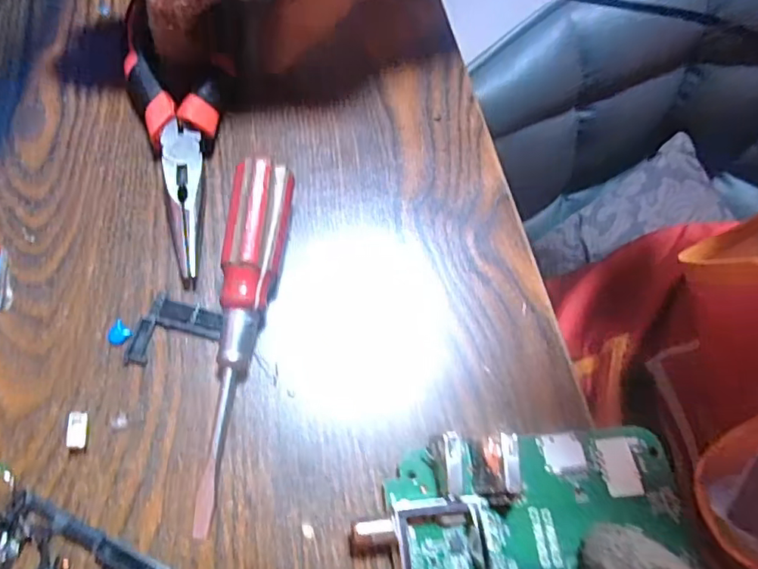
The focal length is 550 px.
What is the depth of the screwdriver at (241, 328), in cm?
20.8
